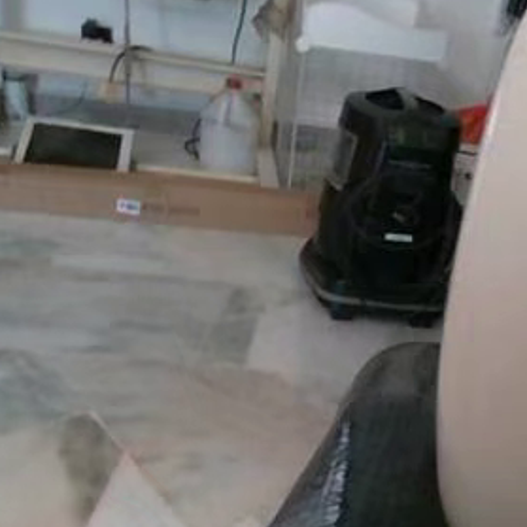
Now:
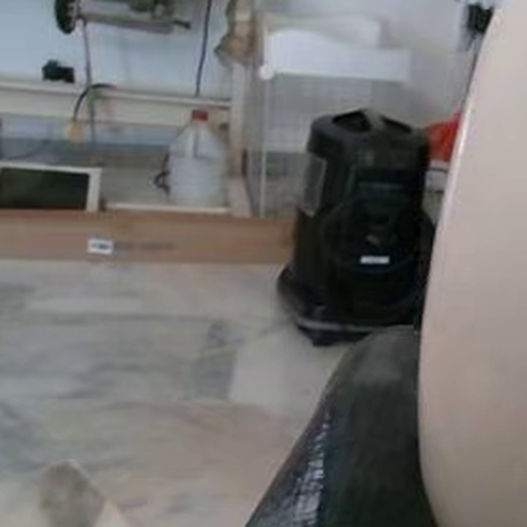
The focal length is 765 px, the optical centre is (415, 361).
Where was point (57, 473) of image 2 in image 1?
[76, 423]
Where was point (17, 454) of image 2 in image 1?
[39, 402]
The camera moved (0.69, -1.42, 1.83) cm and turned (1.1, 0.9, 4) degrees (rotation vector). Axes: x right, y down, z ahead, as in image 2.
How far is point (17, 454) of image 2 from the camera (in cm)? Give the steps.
In image 1: (39, 402)
Lens distortion: small
With the camera's turn undone = (39, 402) rotated by (-1.1, -0.9, -4) degrees = (28, 444)
Shift in x = 28 − 17 = 11 px
Pixels from centre = 28 − 415 = -387 px
Depth = (focal length × move right − pixels from centre × move ahead) / shift = (765 × 0.69 − (-387) × 1.83) / 11 = (527.85 − (-708.21)) / 11 = 1236.06 / 11 = 112.4 cm
